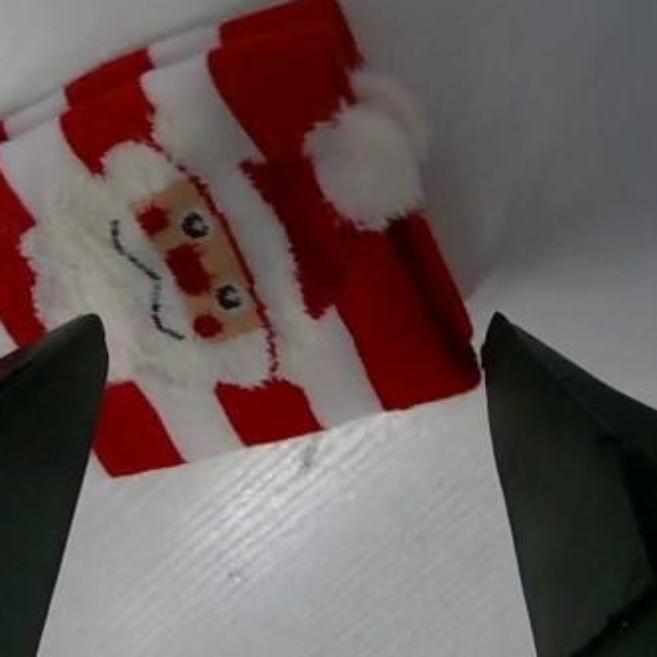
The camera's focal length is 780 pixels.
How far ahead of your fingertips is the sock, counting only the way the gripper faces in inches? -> 0.7 inches.
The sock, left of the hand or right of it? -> Left.
